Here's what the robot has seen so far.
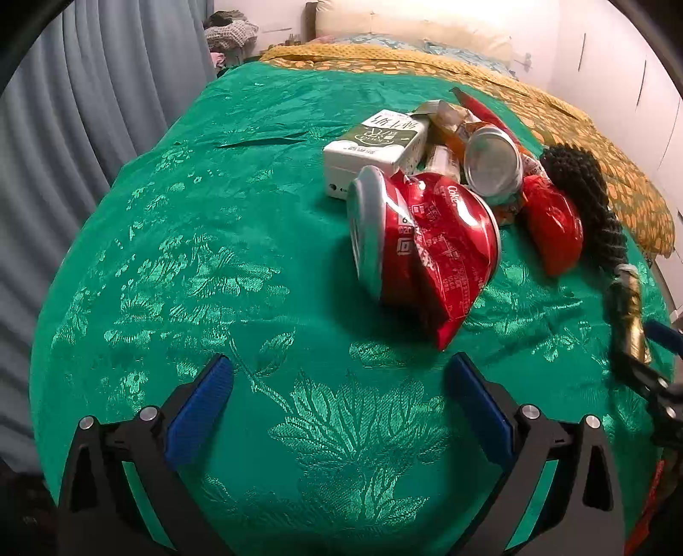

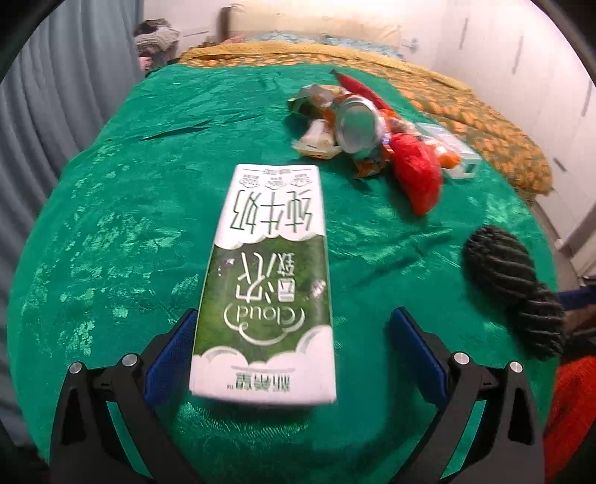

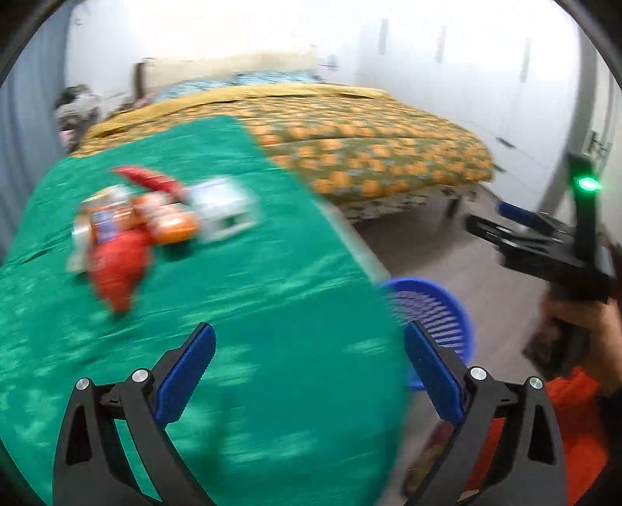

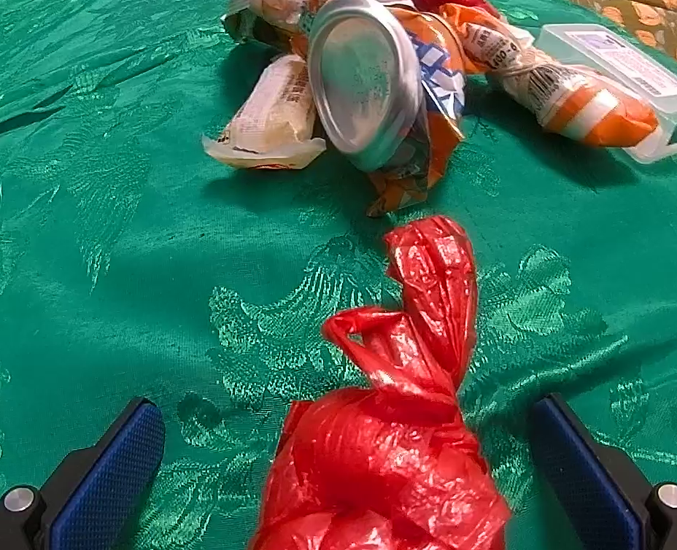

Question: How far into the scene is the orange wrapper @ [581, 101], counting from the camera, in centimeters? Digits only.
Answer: 14.7

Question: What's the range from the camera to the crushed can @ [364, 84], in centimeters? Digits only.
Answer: 12.3

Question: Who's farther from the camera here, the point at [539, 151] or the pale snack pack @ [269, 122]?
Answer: point at [539, 151]

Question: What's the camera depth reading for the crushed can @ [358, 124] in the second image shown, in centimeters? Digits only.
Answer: 16.3

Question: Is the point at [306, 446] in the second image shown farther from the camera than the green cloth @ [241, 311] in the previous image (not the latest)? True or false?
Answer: False

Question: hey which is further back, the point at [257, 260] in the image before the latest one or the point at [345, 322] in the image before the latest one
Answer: point at [257, 260] in the image before the latest one

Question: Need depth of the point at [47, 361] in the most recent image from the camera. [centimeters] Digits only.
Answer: 11.9

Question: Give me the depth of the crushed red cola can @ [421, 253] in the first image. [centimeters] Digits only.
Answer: 9.1

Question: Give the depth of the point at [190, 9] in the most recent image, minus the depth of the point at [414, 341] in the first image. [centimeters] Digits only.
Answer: 15.6

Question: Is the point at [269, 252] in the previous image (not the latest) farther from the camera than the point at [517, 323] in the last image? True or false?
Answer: True

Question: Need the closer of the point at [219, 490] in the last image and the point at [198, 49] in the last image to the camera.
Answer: point at [219, 490] in the last image

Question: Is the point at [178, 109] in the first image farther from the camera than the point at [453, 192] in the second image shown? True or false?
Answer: True

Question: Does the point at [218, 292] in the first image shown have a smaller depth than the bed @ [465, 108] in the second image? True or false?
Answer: True

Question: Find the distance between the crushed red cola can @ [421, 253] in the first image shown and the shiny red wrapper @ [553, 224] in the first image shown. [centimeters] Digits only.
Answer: 11.3

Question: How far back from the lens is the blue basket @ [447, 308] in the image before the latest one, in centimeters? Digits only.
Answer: 47.8

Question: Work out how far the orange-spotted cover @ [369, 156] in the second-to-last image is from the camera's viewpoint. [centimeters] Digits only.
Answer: 57.2

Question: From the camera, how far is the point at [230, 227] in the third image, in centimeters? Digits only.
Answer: 23.5

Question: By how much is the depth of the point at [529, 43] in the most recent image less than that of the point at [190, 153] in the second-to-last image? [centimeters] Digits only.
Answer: 24.1

